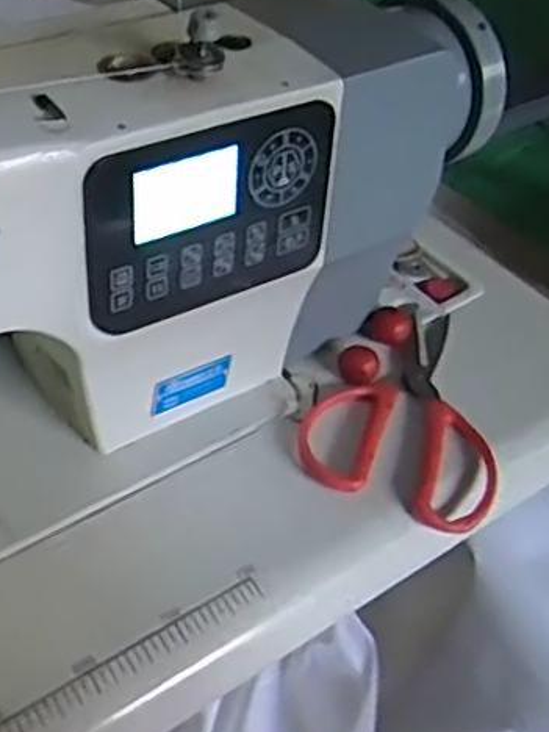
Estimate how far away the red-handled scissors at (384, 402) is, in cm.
61.3
